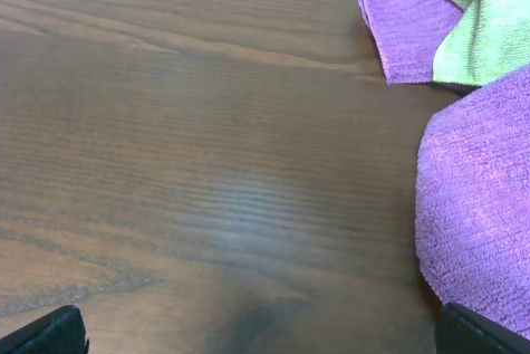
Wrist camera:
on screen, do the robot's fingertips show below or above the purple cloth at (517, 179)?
The robot's fingertips appear below the purple cloth at (517, 179) in the 2D image.
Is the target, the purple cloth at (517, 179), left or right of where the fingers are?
Right, that's it.
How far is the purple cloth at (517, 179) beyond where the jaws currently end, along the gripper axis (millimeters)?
Around 135 mm to go.
